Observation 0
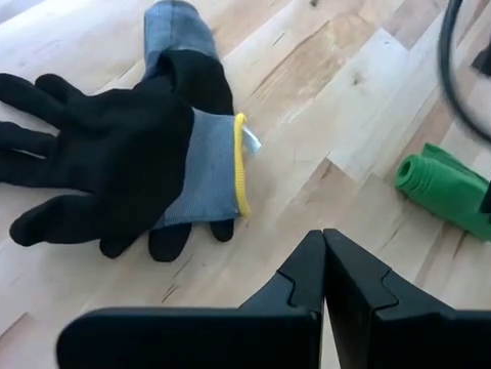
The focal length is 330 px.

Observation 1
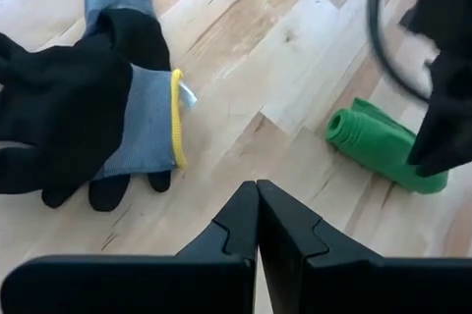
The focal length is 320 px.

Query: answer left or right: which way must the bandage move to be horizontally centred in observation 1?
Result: left
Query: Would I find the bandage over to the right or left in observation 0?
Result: right
